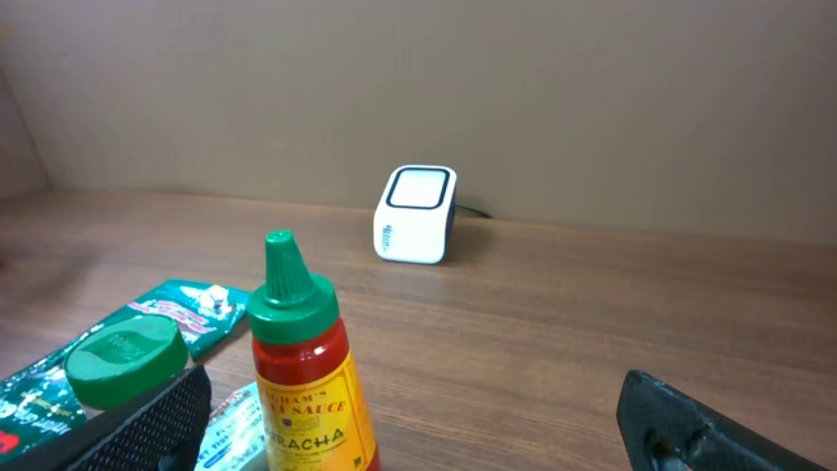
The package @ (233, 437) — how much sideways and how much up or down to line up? 11 cm left; 15 cm down
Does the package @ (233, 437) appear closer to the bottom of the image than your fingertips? yes
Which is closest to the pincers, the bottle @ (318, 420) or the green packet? the bottle
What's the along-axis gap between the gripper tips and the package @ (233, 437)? 11 cm
